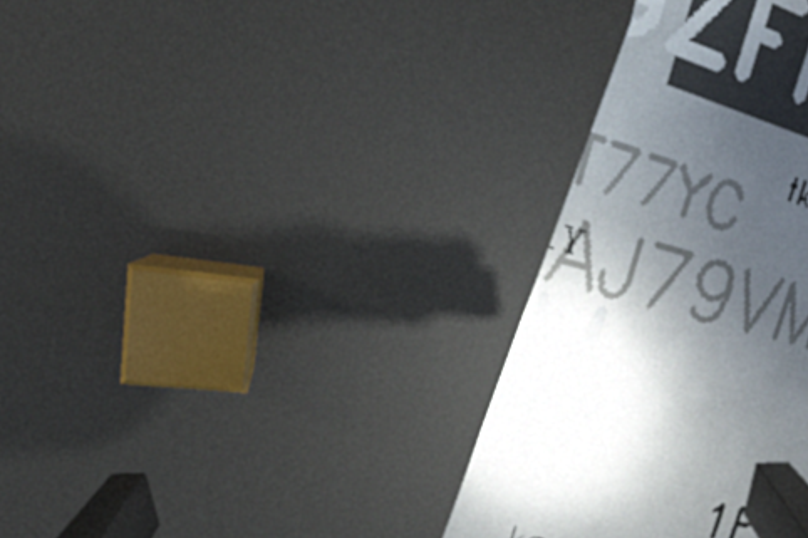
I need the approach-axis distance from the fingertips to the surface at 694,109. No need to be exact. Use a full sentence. The forward distance from the fingertips along the gripper's pointing direction to the surface at 694,109 is 4 inches.
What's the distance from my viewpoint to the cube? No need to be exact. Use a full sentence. The image puts the cube at a depth of 5 inches.
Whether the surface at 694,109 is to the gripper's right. Yes
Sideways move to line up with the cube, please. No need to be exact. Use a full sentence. The left/right displacement of the cube relative to the tool tip is 2 inches to the left.
